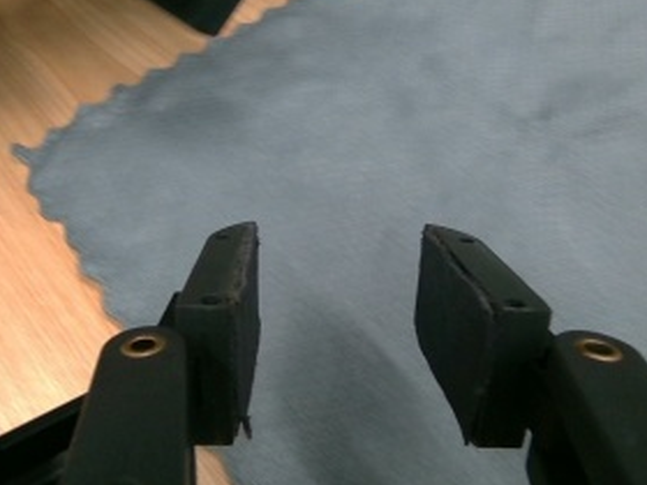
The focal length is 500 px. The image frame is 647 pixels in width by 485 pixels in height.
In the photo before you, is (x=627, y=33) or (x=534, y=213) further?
(x=627, y=33)

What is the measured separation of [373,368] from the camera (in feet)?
0.397

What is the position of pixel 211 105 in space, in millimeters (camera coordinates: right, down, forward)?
(-38, -47, 171)

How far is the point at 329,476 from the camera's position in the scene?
10.8 cm

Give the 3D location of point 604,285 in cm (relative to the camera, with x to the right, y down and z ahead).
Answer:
(7.2, 1.1, 13.3)

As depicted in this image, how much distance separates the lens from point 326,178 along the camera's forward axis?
15.2cm

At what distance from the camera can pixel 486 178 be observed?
0.498 ft

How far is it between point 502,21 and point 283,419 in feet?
0.551

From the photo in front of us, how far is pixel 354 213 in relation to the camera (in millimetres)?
145

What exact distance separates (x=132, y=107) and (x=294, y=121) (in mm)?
57

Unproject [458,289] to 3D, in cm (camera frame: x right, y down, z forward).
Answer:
(2.1, 0.7, 8.0)

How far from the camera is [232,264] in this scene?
0.082 meters

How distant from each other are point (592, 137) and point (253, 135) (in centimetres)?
10.8

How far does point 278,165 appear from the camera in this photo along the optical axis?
0.509 ft

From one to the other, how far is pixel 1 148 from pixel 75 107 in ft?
0.091

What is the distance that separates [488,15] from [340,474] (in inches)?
6.92

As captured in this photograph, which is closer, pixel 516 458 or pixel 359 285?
pixel 516 458

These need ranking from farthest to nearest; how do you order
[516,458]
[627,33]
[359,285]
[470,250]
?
1. [627,33]
2. [359,285]
3. [516,458]
4. [470,250]

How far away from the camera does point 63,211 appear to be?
14.6cm

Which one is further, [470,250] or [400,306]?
[400,306]

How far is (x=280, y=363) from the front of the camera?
0.121m

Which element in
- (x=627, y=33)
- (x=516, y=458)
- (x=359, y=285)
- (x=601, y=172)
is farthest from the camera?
(x=627, y=33)

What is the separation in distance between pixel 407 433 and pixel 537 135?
4.09 inches
